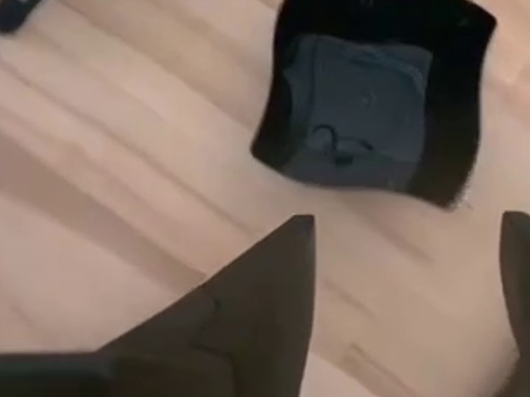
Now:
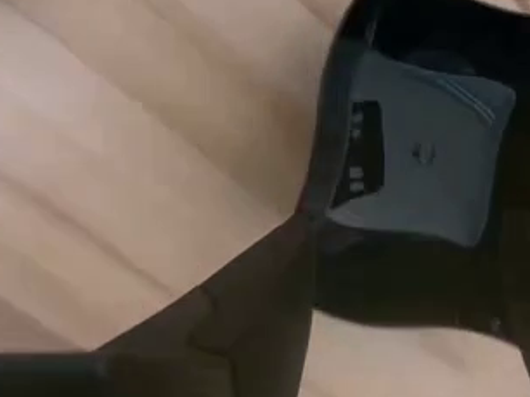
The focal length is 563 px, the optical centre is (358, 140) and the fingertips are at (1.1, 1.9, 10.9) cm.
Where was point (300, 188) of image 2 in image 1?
[263, 111]
